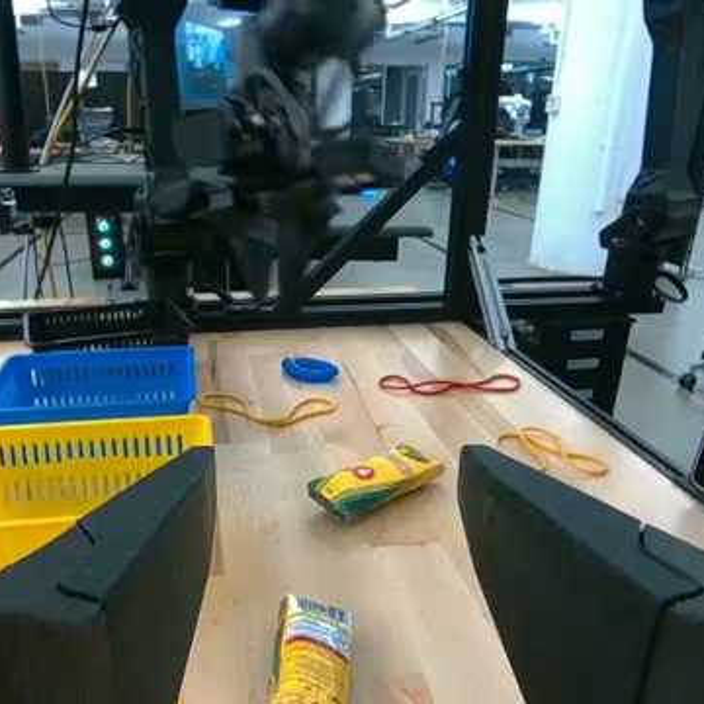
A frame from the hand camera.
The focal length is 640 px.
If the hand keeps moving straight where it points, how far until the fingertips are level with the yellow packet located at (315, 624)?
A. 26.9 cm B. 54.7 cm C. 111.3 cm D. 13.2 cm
D.
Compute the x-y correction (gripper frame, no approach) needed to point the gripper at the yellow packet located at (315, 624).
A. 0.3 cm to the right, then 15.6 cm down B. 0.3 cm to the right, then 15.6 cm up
A.
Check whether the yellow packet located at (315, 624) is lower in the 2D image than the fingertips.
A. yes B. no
A.
